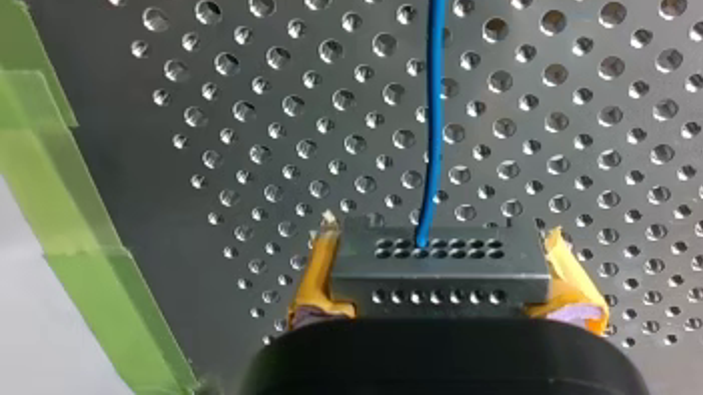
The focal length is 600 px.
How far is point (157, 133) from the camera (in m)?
0.245
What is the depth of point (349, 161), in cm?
24.9
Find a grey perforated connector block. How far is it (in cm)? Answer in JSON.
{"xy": [475, 275], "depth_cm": 11.1}
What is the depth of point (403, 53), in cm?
22.1
